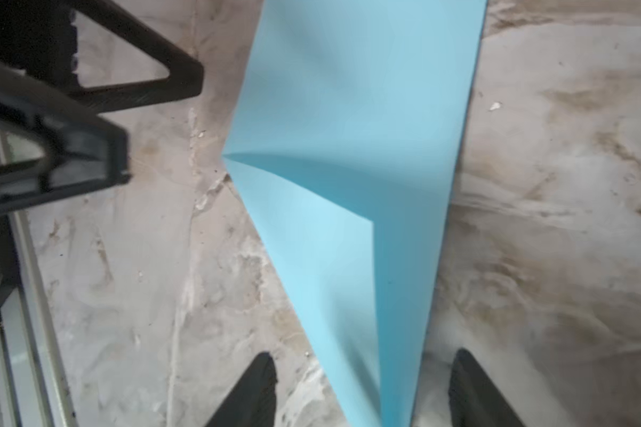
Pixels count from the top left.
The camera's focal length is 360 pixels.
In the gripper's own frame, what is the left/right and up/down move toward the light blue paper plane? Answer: left by 0.1 inches; up by 1.5 inches
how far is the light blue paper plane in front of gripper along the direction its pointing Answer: around 3.4 inches
